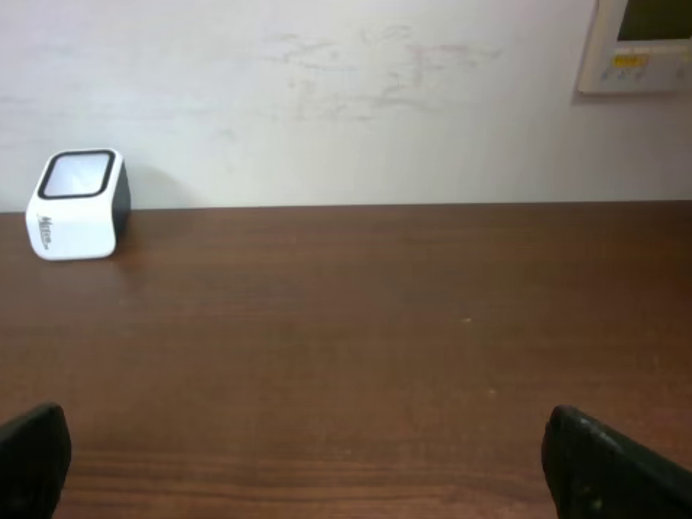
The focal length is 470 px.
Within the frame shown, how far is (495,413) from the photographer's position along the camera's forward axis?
1.065 ft

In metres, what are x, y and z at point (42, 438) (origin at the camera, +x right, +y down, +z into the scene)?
(-0.056, 0.033, 0.082)

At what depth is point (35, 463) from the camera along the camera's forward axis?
0.262 feet

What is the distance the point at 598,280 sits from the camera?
0.481m

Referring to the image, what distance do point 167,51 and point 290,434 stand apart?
446 millimetres

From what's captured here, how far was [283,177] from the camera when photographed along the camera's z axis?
60.7 centimetres

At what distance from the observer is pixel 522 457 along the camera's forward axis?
0.296 meters

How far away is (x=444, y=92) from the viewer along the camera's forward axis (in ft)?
1.866

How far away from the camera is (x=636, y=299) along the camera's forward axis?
0.455 meters

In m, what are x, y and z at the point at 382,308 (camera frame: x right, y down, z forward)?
(0.031, 0.044, 0.429)

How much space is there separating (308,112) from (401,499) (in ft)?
1.444

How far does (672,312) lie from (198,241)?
1.546 feet

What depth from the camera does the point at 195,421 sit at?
12.07 inches

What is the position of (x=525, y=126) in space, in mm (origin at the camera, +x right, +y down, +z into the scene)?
(218, -163, 597)

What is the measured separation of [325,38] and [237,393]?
40.1 cm

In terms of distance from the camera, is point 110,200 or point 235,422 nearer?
point 235,422

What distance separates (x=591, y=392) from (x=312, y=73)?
1.392ft

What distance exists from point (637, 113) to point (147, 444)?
64.0 centimetres

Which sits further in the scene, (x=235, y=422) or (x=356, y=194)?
(x=356, y=194)

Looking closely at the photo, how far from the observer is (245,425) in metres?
0.306

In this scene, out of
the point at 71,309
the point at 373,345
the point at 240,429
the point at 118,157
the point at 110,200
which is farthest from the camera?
the point at 118,157

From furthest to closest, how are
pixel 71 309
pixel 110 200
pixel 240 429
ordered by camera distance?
pixel 110 200 → pixel 71 309 → pixel 240 429
